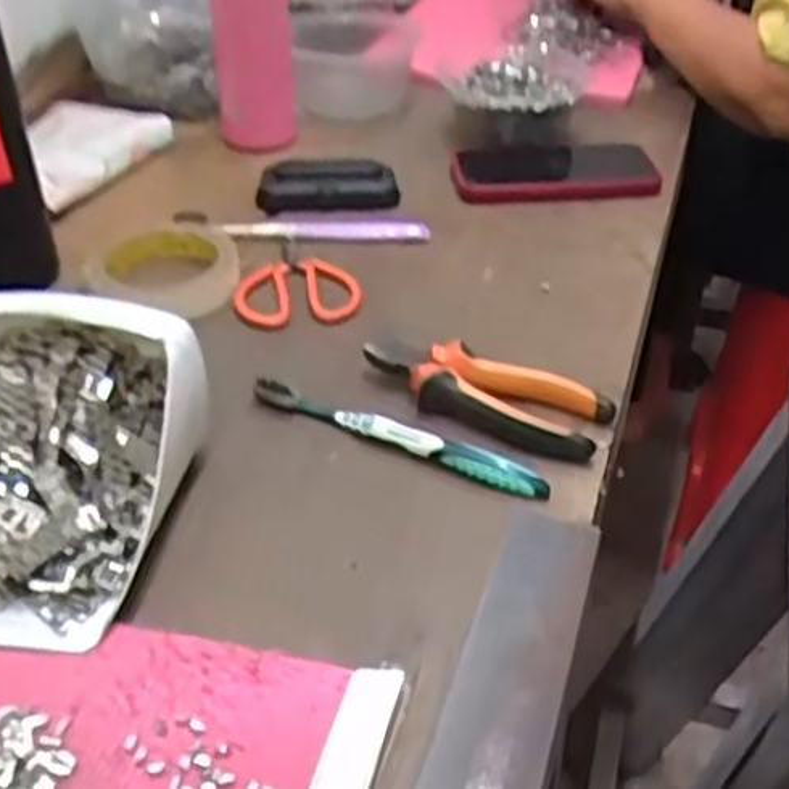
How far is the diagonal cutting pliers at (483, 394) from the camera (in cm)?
62.2
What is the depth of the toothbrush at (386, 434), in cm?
59.5
